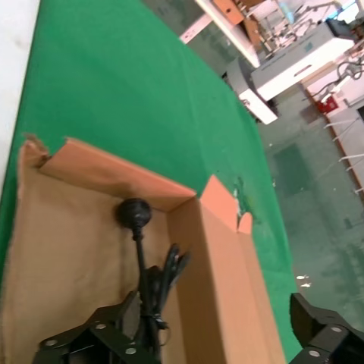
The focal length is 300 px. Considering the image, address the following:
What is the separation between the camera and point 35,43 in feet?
1.14

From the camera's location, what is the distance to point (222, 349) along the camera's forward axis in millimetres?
288

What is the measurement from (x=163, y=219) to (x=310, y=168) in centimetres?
465.4

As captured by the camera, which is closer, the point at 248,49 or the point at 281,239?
the point at 281,239

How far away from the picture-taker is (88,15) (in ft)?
1.49

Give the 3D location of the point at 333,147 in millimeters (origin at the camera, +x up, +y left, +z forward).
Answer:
(804, -3513, 6694)

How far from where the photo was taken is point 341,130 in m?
6.78

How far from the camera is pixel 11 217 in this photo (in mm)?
244

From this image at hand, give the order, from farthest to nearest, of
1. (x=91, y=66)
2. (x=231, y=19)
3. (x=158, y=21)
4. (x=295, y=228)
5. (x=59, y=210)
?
(x=295, y=228) > (x=231, y=19) > (x=158, y=21) > (x=91, y=66) > (x=59, y=210)

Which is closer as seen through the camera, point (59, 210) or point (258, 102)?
point (59, 210)

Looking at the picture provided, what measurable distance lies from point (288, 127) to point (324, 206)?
132.9cm

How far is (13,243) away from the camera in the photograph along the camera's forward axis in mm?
190

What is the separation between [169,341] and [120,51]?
1.379 ft

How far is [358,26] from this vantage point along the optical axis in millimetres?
2483

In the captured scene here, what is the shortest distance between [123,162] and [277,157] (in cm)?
352.0

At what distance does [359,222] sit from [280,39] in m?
3.71

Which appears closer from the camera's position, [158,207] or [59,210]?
[59,210]

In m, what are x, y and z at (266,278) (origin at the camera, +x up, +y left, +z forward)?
(-0.171, -0.150, 0.517)

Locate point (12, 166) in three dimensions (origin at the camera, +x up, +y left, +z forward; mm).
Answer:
(13, 147, 264)

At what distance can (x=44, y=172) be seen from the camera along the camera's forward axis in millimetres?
269

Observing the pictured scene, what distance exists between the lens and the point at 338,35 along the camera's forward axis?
7.777 ft

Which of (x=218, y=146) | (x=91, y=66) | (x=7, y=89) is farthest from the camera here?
(x=218, y=146)

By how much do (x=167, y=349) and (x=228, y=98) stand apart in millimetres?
653
